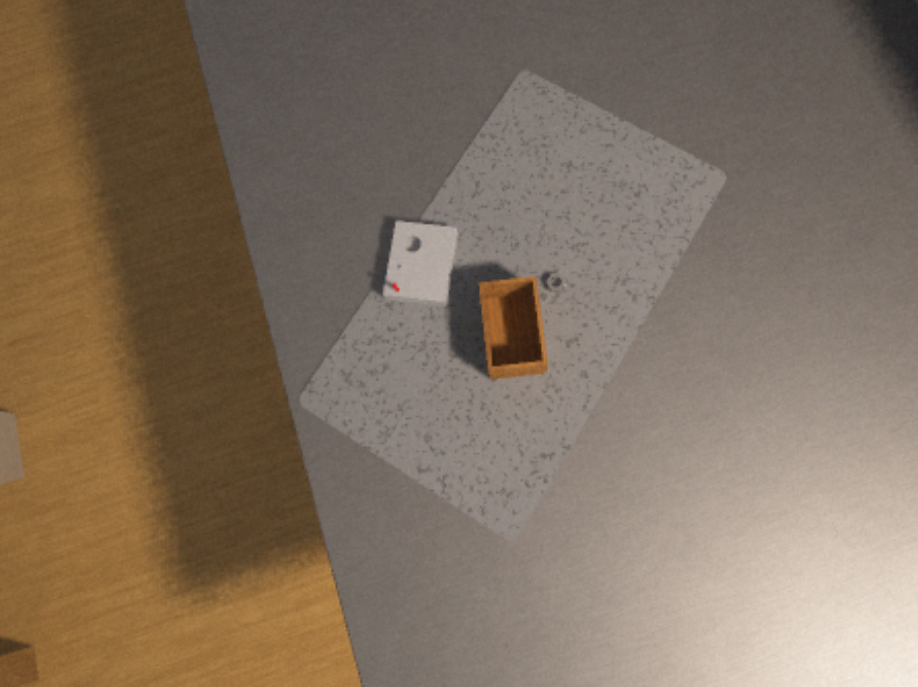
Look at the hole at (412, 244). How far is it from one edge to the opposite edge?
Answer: Approximately 2.0 cm
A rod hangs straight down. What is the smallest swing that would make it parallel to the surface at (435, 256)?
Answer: Approximately 90°
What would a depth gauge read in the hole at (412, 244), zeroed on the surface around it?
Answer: Approximately 1.5 cm
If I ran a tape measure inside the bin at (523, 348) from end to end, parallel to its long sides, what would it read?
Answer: Approximately 9.0 cm
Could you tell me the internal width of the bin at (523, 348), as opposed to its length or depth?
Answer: Approximately 5.4 cm
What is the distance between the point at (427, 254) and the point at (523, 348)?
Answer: Approximately 15.7 cm
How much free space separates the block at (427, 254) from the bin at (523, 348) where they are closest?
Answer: Approximately 3.9 cm
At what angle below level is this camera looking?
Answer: Approximately 77°
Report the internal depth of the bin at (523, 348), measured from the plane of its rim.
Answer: Approximately 5.3 cm
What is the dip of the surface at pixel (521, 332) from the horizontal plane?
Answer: Approximately 0°
